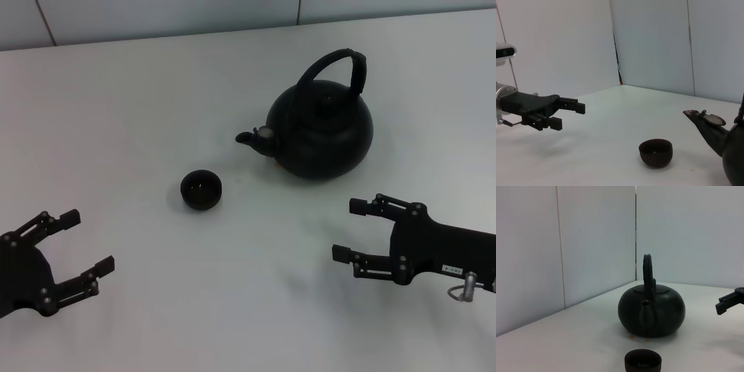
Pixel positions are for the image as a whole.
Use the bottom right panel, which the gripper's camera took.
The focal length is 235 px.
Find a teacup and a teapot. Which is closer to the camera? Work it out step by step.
Teacup: pixel (643, 362), depth ≈ 34.0 cm
Teapot: pixel (652, 311), depth ≈ 42.1 cm
Compare the depths: 34.0 < 42.1
Answer: teacup
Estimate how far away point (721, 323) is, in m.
0.51
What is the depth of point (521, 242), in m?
0.53
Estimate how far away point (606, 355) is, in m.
0.40
